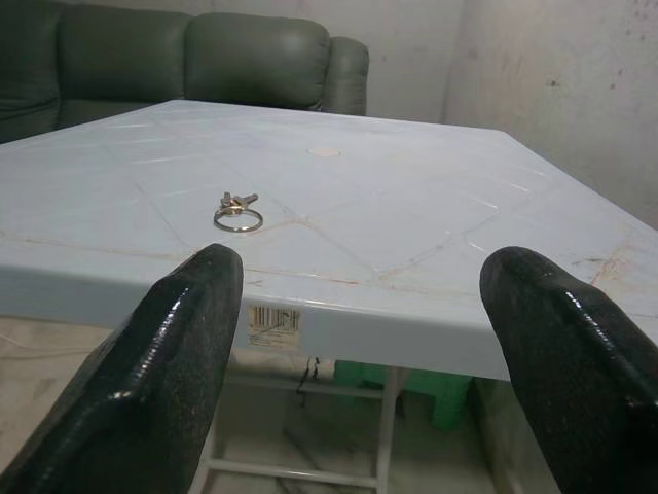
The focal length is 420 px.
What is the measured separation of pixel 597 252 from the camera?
1.191 feet

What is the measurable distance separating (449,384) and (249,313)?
3.001ft

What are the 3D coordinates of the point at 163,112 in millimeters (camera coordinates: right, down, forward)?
(-312, -250, 813)

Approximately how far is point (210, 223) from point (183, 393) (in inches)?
11.77

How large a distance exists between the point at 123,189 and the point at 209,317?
0.374m

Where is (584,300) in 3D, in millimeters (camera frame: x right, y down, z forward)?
(44, 10, 70)

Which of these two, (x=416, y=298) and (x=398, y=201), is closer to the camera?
(x=416, y=298)

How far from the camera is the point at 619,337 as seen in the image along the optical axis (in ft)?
0.208

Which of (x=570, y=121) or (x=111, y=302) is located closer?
(x=111, y=302)

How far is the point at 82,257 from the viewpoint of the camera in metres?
0.283

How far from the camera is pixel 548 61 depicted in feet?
3.185

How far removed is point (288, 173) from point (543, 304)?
44.3cm

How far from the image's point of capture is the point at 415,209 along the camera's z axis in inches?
16.69

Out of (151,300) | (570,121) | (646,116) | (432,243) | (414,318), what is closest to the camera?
(151,300)

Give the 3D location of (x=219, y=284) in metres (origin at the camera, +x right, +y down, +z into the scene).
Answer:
(-0.021, 0.008, 0.083)

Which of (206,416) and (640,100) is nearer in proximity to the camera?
(206,416)

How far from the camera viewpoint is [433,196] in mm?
466

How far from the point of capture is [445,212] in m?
0.423

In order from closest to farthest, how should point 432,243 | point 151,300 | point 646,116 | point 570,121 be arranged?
1. point 151,300
2. point 432,243
3. point 646,116
4. point 570,121

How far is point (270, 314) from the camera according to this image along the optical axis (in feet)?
0.862

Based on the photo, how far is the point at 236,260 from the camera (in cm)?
9.8

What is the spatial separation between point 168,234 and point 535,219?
1.152ft

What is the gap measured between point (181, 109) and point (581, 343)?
35.86 inches
